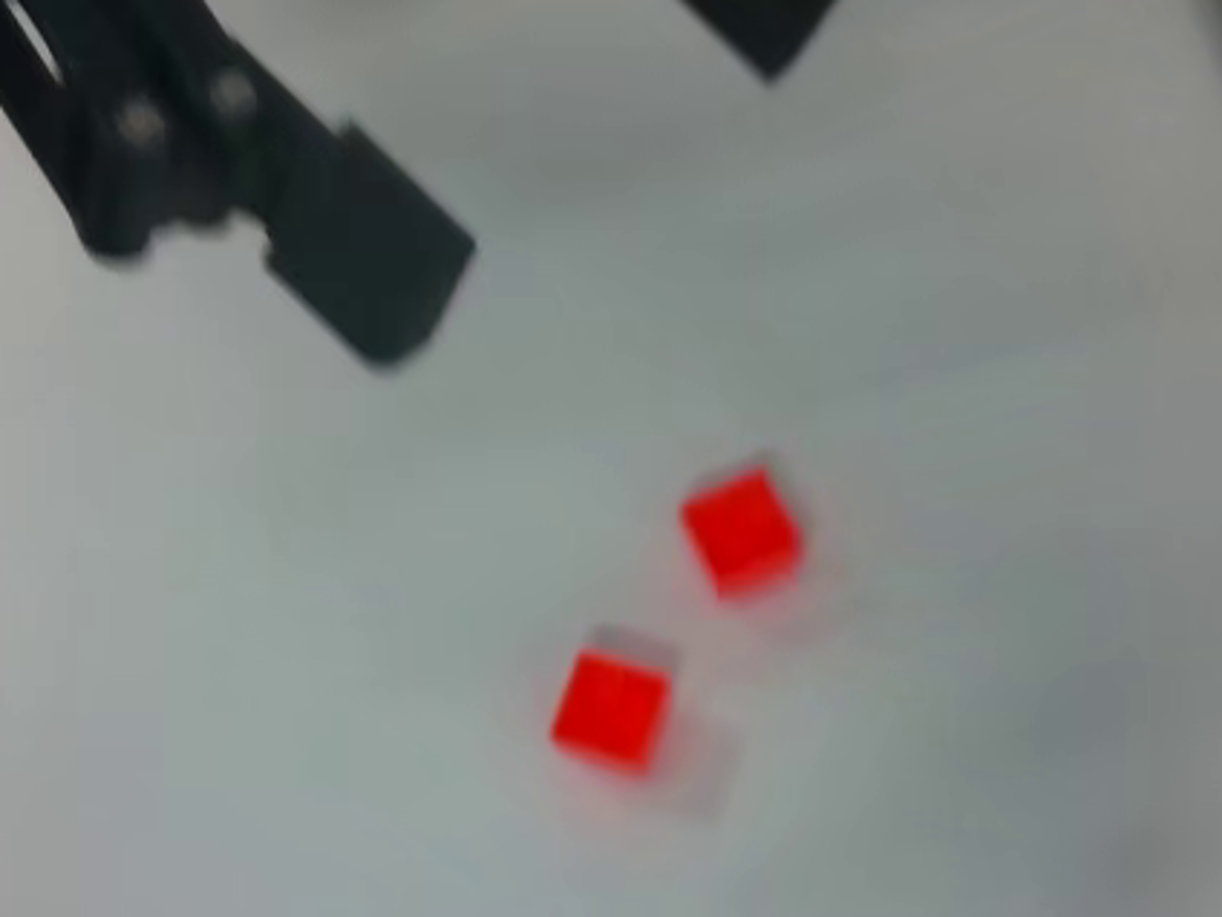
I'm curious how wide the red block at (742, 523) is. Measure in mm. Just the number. 16
